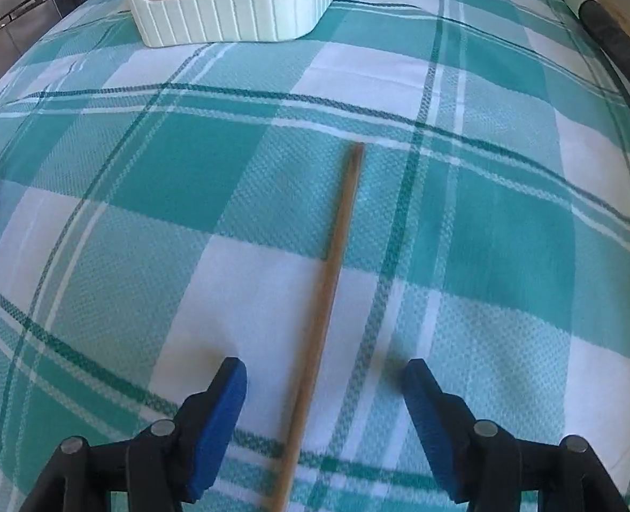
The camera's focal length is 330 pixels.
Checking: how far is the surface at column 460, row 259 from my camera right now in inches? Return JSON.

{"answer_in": 5.4}

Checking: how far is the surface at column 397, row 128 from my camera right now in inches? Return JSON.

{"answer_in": 6.7}

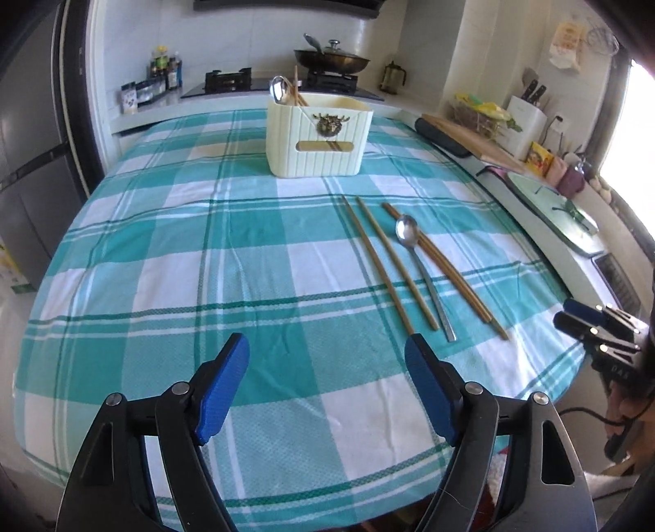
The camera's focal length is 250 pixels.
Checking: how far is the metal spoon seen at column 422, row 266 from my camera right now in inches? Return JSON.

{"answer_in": 11.8}

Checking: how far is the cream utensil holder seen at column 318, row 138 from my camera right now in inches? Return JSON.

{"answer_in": 14.0}

